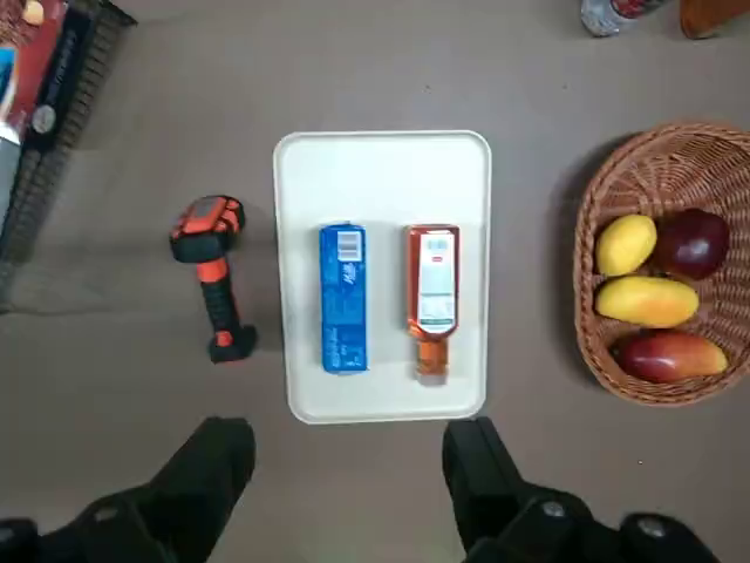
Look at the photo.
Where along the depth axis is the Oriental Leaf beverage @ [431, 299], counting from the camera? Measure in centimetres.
Depth: 53.1 centimetres.
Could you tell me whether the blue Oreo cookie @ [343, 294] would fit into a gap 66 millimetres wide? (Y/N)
Y
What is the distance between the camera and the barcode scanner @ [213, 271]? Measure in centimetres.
It's 49.1 centimetres away.
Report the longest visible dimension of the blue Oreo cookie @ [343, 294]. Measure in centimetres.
I'd put the blue Oreo cookie @ [343, 294] at 17.8 centimetres.
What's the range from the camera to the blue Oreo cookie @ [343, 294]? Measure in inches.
Its depth is about 20.9 inches.
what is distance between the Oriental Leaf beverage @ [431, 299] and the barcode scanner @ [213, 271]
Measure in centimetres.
Just about 24.6 centimetres.
